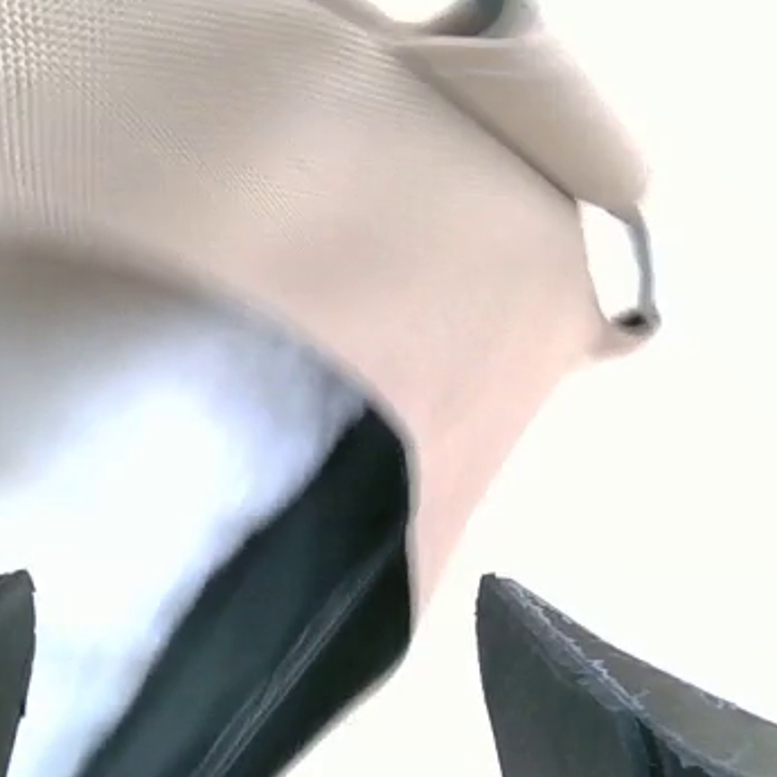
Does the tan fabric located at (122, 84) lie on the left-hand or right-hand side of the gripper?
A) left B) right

A

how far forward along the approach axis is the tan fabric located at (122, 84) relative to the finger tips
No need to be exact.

1 cm

